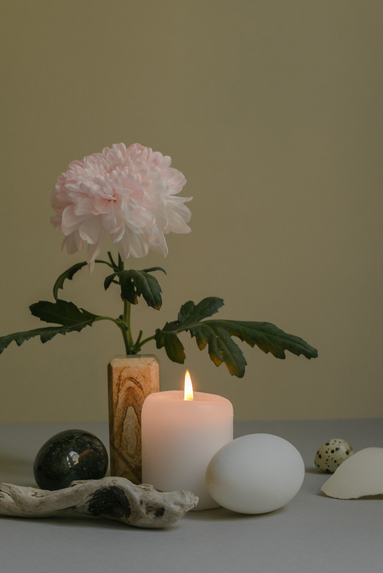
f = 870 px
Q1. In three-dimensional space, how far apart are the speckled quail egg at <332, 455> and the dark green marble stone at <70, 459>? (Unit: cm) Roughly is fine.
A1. 23 cm

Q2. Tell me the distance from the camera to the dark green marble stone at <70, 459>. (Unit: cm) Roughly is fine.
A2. 65 cm

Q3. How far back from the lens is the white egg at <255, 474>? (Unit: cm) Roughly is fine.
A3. 60 cm

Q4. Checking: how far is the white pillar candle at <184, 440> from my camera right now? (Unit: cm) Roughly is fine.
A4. 63 cm

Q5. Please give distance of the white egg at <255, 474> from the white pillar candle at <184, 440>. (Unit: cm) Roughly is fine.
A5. 6 cm

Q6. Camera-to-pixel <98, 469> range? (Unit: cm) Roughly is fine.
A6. 66 cm

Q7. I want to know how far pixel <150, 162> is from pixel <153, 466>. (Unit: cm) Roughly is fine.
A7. 23 cm

